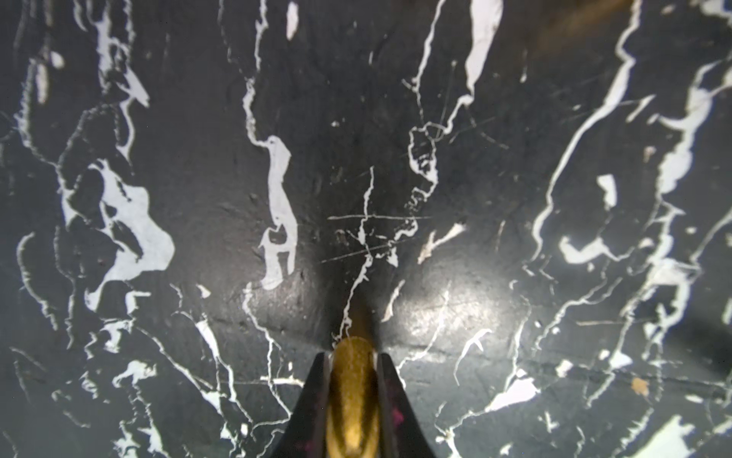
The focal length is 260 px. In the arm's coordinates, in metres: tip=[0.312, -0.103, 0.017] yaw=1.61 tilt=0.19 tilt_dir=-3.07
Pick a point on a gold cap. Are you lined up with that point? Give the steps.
Gold cap: pixel (352, 389)
Going straight down, the gripper lands at: (358, 368)
Gap right in the image: about -0.002 m
Gap up in the image: about 0.007 m, after correcting for the viewing angle (in raw pixels, the point is below the landing spot)
Image right, in the arm's axes = (cos(yaw), sin(yaw)) = (cos(1.61), sin(1.61)) = (-0.039, 0.999)
Image up, in the arm's axes = (-sin(yaw), cos(yaw)) = (-0.999, -0.039)
Move = gap right * image right + gap up * image up = -0.002 * (-0.039, 0.999) + 0.007 * (-0.999, -0.039) = (-0.007, -0.002) m
Goal = tip + move = (0.312, -0.103) + (-0.007, -0.002) = (0.305, -0.105) m
Distance to move = sqrt((-0.007)^2 + (-0.002)^2) = 0.007 m
Lined up (within 0.02 m)? 0.007 < 0.02, so yes
